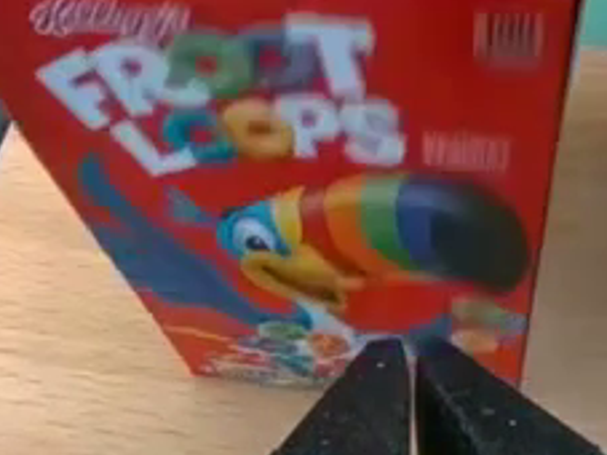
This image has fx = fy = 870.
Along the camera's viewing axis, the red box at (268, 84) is 9.9 cm out.
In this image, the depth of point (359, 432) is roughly 7.8 cm.
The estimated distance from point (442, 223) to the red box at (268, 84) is 3.4 cm.
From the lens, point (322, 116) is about 10.3 cm away.
